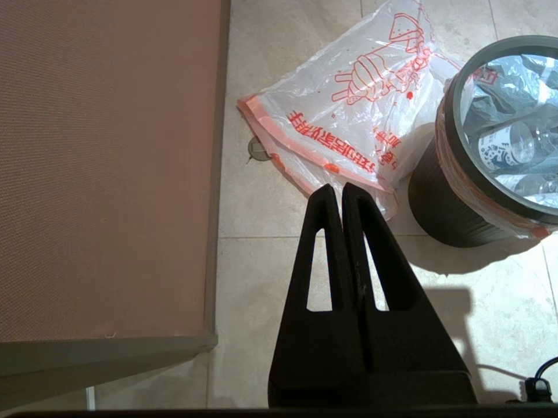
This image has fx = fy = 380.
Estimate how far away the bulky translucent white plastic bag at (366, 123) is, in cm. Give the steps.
Physical span ≈ 41.2 cm
Opposite edges: (289, 175), (459, 62)
Span in pixels = √((459 − 289)² + (175 − 62)²) = 204 px
Depth = focal length × physical span ÷ span in pixels = 380 × 41.2 ÷ 204 = 76.7 cm
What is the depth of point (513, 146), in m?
0.492
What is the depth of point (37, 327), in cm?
23.8
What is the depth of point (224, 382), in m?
0.613
